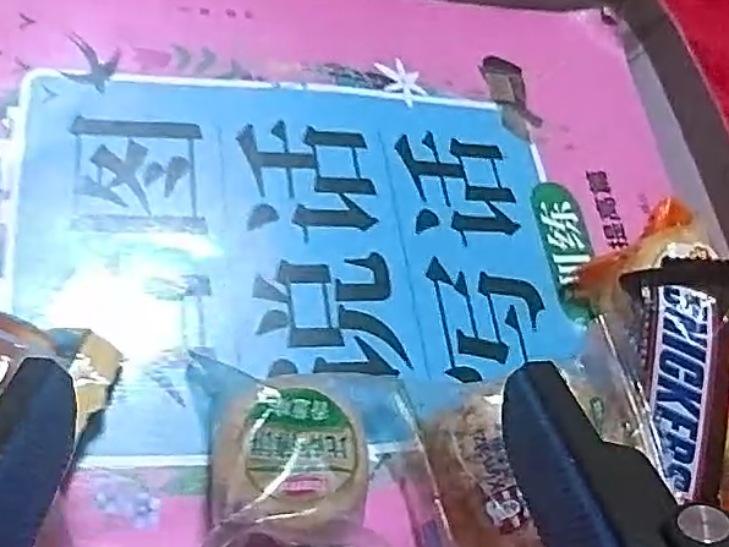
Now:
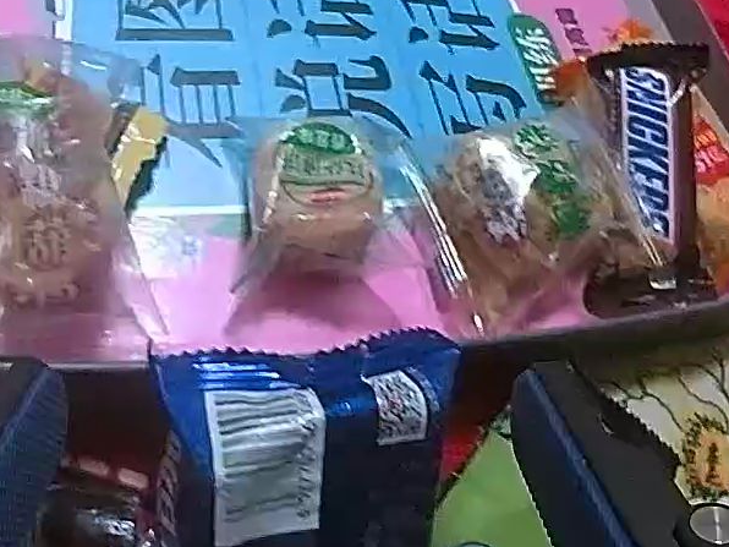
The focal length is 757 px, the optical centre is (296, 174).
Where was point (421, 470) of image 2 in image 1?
out of view
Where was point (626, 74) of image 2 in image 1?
[665, 295]
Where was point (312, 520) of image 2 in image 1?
out of view
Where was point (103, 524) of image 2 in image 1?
out of view
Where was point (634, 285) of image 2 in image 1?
hidden
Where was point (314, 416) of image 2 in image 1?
out of view
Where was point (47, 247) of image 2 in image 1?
out of view
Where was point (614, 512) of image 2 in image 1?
on the gripper
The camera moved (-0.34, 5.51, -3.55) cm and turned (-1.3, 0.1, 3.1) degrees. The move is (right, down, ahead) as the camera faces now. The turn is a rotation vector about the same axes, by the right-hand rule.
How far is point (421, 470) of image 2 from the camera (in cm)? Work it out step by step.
In image 1: out of view, so can't triangulate
Depth by eye ≈ 14.4 cm
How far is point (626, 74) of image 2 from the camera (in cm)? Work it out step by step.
In image 1: (665, 295)
Lens distortion: too large to triangulate
Depth by eye ≈ 22.3 cm
